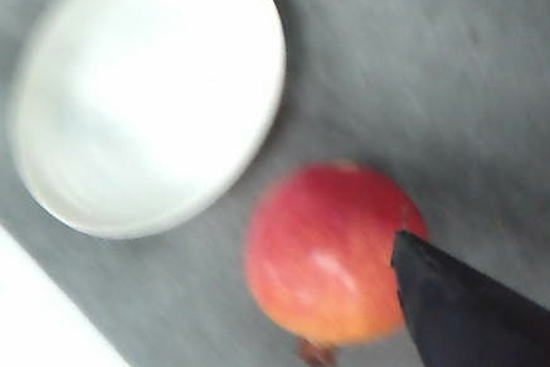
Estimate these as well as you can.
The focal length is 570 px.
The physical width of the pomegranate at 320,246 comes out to 8cm.
